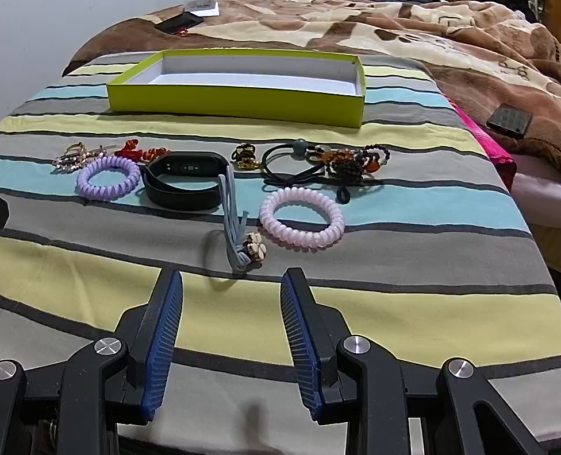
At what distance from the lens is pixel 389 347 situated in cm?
15.6

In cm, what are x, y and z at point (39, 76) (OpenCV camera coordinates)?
(-110.9, -69.4, 125.2)

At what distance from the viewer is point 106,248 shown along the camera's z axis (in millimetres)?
196

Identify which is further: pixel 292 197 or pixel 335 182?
pixel 335 182

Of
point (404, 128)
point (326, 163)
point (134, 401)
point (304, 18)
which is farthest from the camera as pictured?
point (304, 18)

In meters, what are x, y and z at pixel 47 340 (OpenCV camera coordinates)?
(-0.115, 0.062, 0.145)

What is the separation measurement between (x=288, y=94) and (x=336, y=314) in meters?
0.258

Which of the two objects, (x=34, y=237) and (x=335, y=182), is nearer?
(x=34, y=237)

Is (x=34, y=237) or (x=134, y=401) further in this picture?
(x=34, y=237)

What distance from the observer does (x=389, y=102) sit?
367 mm

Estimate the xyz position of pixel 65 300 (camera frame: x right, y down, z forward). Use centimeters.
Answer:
(-11.5, 4.3, 16.4)

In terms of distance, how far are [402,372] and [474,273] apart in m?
0.146

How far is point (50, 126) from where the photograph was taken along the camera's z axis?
13.09 inches

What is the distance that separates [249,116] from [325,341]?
288mm

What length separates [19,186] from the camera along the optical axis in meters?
0.245

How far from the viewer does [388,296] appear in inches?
6.97

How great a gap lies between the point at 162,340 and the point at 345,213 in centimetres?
16.8

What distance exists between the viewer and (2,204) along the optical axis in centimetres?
14.0

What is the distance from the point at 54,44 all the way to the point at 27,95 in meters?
0.280

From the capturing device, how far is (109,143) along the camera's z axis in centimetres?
29.8

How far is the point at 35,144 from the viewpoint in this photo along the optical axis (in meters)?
0.299

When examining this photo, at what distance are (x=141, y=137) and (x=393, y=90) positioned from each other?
0.299 meters

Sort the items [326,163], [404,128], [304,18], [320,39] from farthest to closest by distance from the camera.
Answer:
[304,18]
[320,39]
[404,128]
[326,163]
